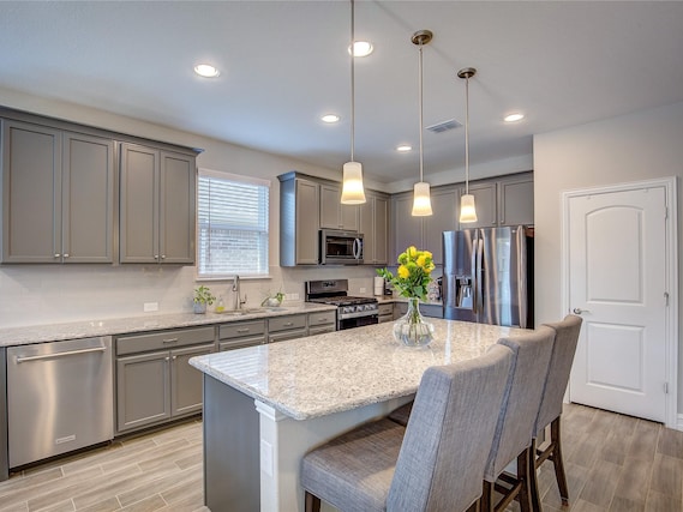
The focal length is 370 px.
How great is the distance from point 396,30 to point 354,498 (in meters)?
2.32

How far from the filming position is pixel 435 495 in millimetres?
1163

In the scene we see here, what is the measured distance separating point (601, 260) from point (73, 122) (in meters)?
4.71

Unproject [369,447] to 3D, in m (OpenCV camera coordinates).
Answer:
(0.11, 0.79, 1.52)

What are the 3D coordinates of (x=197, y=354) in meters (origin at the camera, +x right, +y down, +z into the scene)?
(-1.27, 0.86, 3.17)

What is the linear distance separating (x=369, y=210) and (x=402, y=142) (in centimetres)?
141

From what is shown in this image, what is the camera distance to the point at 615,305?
351cm

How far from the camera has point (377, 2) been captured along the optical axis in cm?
189

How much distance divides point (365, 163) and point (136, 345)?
3533mm

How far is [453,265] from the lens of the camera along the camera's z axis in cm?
442

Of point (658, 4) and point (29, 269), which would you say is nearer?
point (658, 4)

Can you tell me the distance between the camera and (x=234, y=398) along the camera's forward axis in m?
1.70

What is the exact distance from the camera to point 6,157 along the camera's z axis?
250 centimetres

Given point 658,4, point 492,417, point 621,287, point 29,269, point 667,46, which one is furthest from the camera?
point 621,287

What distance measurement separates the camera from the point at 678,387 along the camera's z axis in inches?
126

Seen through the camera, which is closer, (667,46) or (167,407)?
(667,46)

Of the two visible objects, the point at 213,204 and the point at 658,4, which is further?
the point at 213,204

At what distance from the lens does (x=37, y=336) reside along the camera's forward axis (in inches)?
96.6

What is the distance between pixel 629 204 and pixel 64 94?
4.88 m

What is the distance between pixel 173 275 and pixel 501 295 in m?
3.40

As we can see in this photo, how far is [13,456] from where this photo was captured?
7.58ft

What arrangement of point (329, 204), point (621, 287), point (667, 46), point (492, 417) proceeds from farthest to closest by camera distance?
point (329, 204)
point (621, 287)
point (667, 46)
point (492, 417)

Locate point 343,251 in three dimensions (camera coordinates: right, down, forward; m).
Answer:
(0.02, -0.06, 4.92)
